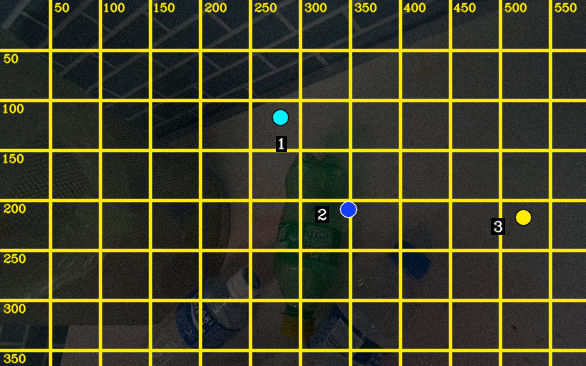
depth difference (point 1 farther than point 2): 0.105 m
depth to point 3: 0.288 m
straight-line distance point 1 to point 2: 0.165 m
